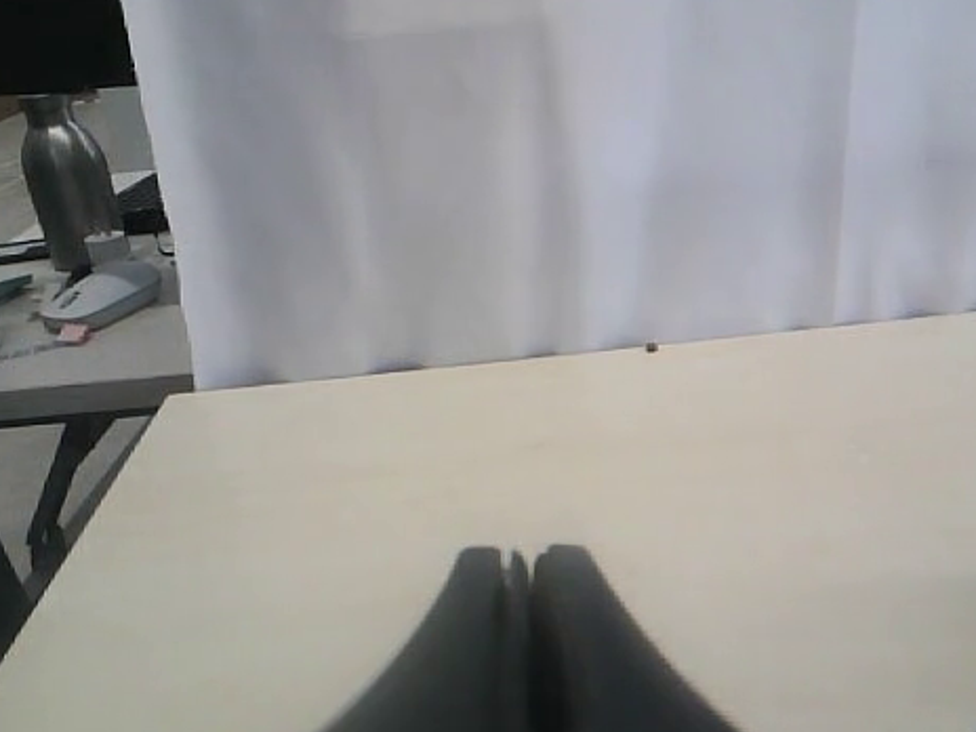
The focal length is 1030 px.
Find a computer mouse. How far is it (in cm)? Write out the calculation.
Pixel: (123, 287)
Opposite edges: (47, 324), (156, 269)
Span in the image = √((156 − 47)² + (324 − 269)²) = 122 px
Actual span ≈ 11.4 cm
Depth = focal length × actual span ÷ span in the image = 1030 × 11.4 ÷ 122 = 96.2 cm
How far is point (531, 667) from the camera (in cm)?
10.9
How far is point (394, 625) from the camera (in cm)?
45.7
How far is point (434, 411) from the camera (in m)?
0.640
